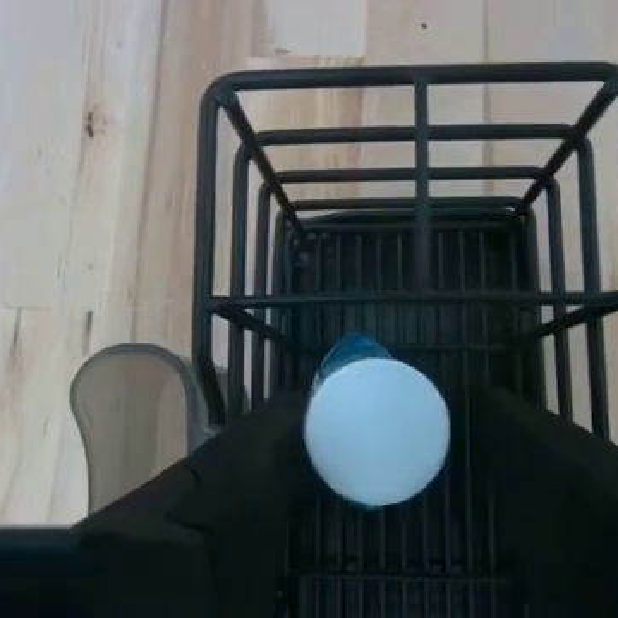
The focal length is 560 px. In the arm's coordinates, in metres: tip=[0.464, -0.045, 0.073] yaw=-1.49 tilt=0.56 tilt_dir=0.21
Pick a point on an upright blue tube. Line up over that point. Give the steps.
Upright blue tube: pixel (376, 426)
Where the gripper would land: (396, 411)
Offset right in the picture ~ -0.003 m
Offset up in the picture ~ -0.003 m
Picture right, in the arm's axes = (cos(yaw), sin(yaw)) = (cos(-1.49), sin(-1.49)) = (0.081, -0.997)
Picture up, in the arm's axes = (-sin(yaw), cos(yaw)) = (0.997, 0.081)
Move = offset right * picture right + offset up * picture up = -0.003 * (0.081, -0.997) + (-0.003) * (0.997, 0.081) = (-0.003, 0.003) m
Target = tip + move = (0.464, -0.045) + (-0.003, 0.003) = (0.461, -0.042) m
Length of the move = sqrt((-0.003)**2 + 0.003**2) = 0.004 m
Lined up already (within 0.02 m)? 0.004 < 0.02, so yes
